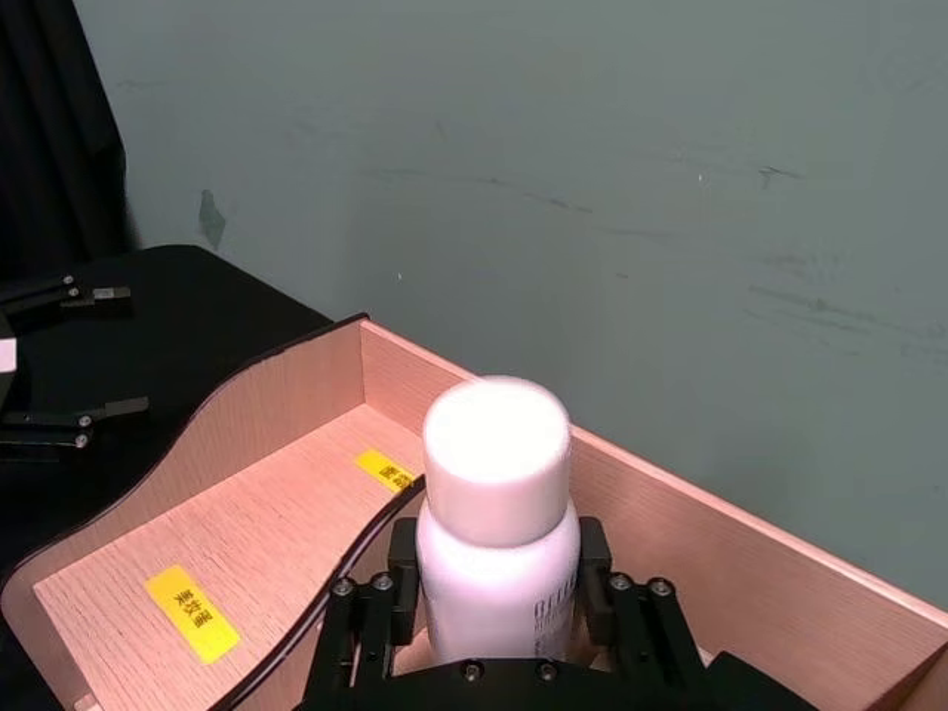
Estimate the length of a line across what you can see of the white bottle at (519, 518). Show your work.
Actual size ≈ 3.8 cm
Endpoints: (419, 522), (575, 516)
Size in the image = √((575 - 419)² + (522 - 516)²) = 156 px
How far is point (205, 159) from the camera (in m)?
0.666
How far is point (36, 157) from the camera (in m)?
0.755
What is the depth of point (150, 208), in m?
0.828
